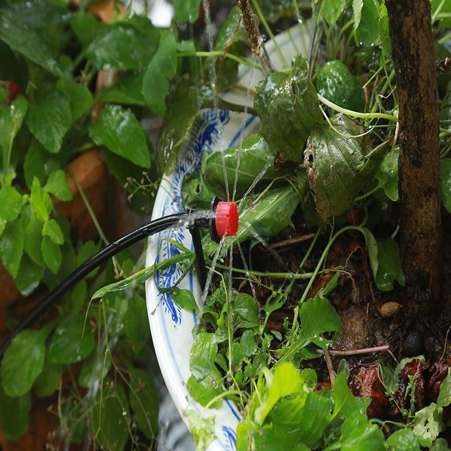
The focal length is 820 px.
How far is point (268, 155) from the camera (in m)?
0.433
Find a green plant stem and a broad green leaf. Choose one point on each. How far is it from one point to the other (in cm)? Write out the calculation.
Green plant stem: pixel (222, 53), depth: about 47.0 cm
Broad green leaf: pixel (337, 164), depth: about 39.2 cm
Gap across the image: about 8.9 cm
Depth gap = 47.0 - 39.2 = 7.8 cm
Straight-line distance = sqrt(gap across the image^2 + depth gap^2) = sqrt(8.9^2 + 7.8^2) = 11.8 cm
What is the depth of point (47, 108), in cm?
51.1
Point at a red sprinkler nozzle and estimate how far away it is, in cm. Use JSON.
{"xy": [226, 219], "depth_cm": 38.3}
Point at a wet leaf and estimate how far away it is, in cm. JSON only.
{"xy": [287, 109], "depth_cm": 39.9}
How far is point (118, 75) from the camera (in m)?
0.548
